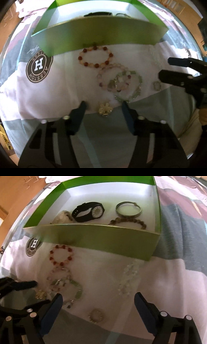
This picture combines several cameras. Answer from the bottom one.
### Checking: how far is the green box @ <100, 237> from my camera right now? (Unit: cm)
Approx. 13.5 cm

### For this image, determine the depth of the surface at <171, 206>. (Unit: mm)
Approx. 176 mm

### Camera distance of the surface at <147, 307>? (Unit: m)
Approx. 0.076 m

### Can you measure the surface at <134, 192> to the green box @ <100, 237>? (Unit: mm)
Approx. 204 mm

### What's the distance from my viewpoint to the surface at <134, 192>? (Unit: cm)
Approx. 22.4 cm

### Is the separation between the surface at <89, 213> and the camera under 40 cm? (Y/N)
Y

